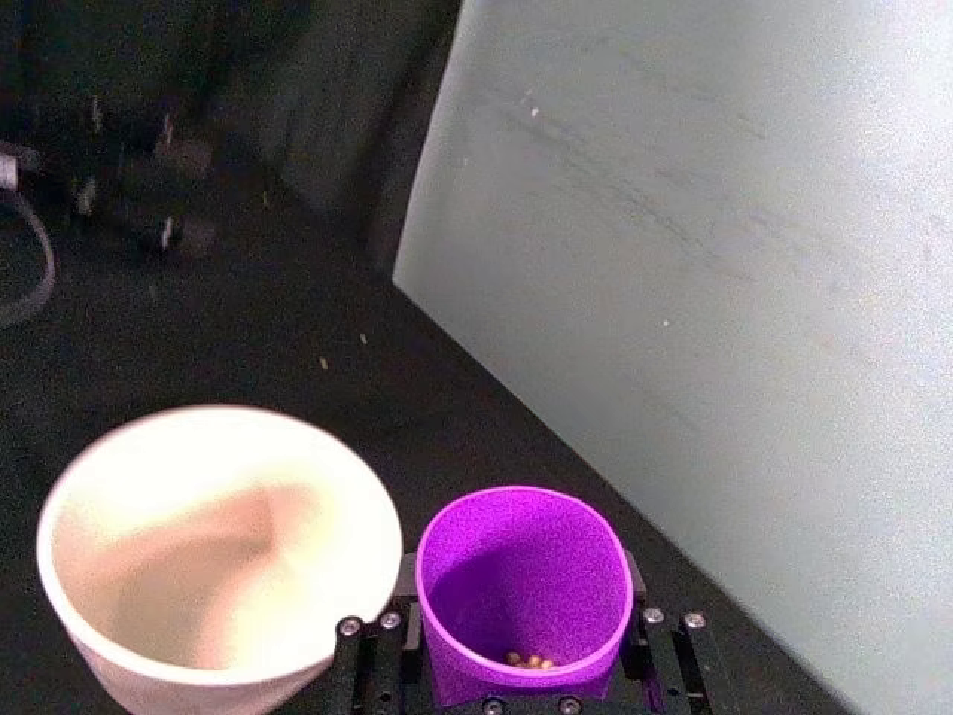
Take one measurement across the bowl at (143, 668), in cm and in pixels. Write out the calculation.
True size ~ 13.1 cm
Edges: (77, 647), (359, 459)
Apparent size = sqrt((359 - 77)**2 + (647 - 459)**2) = 339 px
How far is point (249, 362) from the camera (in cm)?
43.2
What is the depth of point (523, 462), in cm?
45.6
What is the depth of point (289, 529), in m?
0.302
